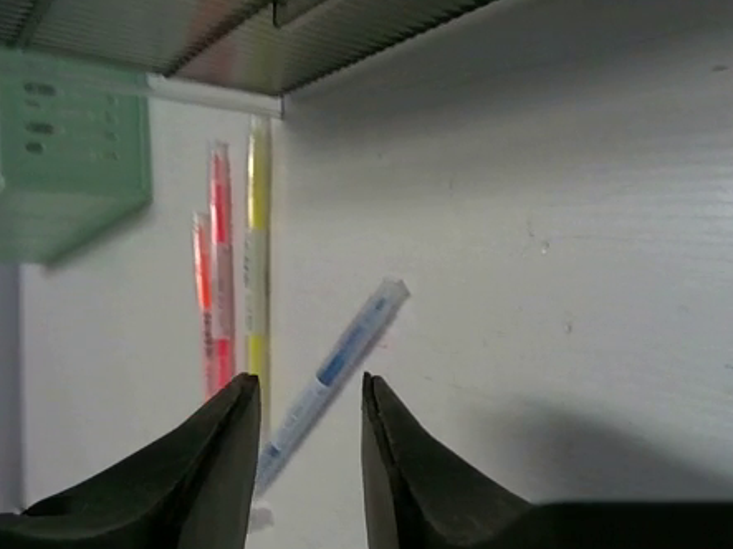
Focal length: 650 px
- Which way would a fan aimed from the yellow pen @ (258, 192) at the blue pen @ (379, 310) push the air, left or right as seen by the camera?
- Right
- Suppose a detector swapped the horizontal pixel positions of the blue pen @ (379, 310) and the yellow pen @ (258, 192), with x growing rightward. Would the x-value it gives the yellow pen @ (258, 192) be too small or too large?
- Too large
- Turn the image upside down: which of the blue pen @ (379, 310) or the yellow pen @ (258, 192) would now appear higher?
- The blue pen
